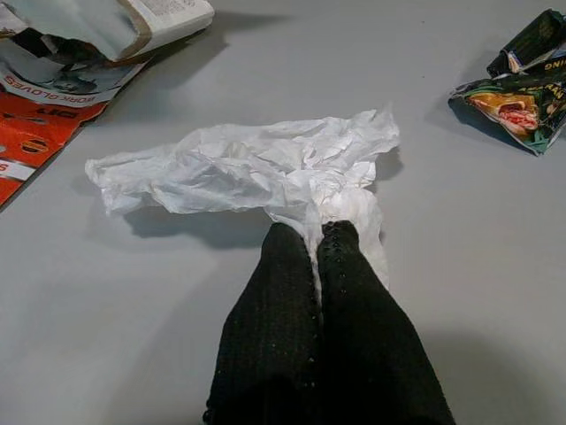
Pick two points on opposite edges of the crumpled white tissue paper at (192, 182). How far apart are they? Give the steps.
Physical size: about 9.2 cm
Opposite edges: (89, 177), (370, 192)
Size in pixels = sqrt((370 - 89)^2 + (192 - 177)^2) = 281 px
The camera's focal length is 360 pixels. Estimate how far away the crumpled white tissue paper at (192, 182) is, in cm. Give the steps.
Distance = focal length * physical size / size in pixels = 360 * 9.2 / 281 = 11.8 cm
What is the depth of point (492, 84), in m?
0.16
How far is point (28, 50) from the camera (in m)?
0.17
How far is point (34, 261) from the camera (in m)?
0.10
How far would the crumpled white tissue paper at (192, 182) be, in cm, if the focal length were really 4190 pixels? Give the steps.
Distance = focal length * physical size / size in pixels = 4190 * 9.2 / 281 = 137.2 cm
